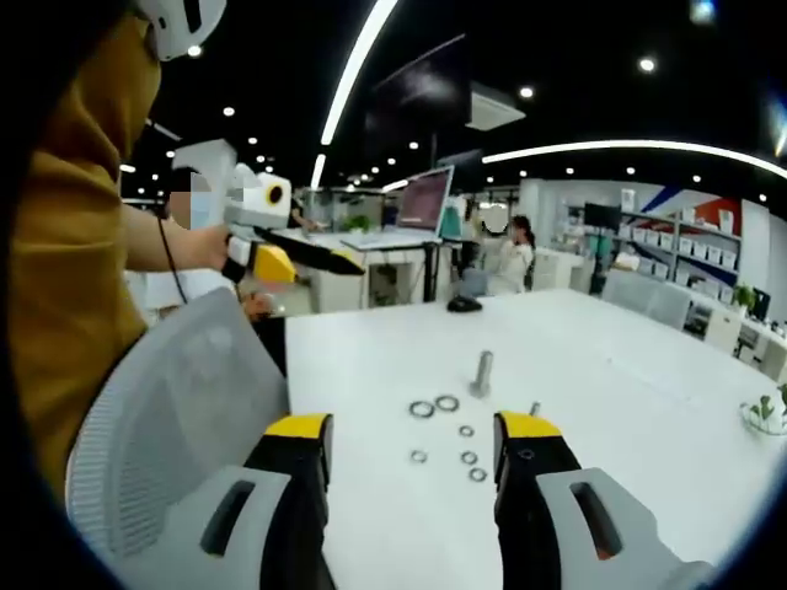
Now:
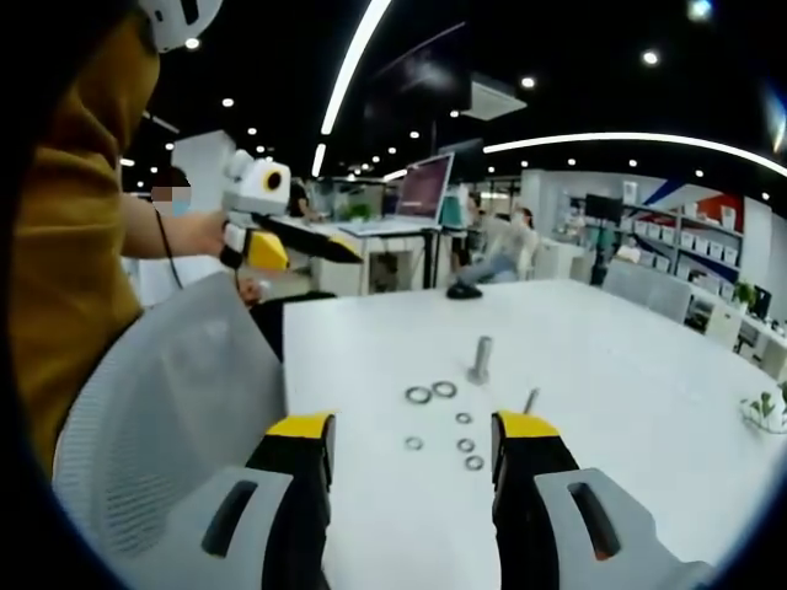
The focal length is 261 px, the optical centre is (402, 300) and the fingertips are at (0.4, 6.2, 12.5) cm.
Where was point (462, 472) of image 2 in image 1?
[464, 484]
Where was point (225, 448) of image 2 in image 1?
[227, 454]
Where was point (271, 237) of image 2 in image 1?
[276, 251]
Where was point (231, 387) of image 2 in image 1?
[236, 401]
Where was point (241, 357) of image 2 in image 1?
[245, 372]
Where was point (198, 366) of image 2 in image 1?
[204, 381]
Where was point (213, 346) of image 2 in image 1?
[218, 361]
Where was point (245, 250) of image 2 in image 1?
[250, 262]
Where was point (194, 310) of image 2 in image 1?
[198, 326]
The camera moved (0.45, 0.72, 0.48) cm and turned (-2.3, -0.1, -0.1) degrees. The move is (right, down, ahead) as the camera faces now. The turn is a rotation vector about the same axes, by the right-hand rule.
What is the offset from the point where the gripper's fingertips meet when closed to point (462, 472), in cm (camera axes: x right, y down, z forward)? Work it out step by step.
In image 1: (464, 484)
Lens distortion: too large to triangulate
Depth by eye: about 20.6 cm
Right of the camera: about 5.7 cm
Down from the camera: about 16.5 cm
From the fingertips = (right, down, depth) - fingertips = (5.7, 16.5, 20.6) - (0.4, 6.2, 12.5) = (5.3, 10.3, 8.1) cm
Would closing now pinch that exact spot? no
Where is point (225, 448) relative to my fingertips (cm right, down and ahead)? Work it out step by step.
In image 1: (227, 454)
Lens distortion: too large to triangulate
Depth by eye: about 17.3 cm
Right of the camera: about -16.5 cm
Down from the camera: about 13.8 cm
From the fingertips = (right, down, depth) - fingertips = (-16.5, 13.8, 17.3) - (0.4, 6.2, 12.5) = (-16.9, 7.6, 4.8) cm
Would closing now pinch that exact spot? no
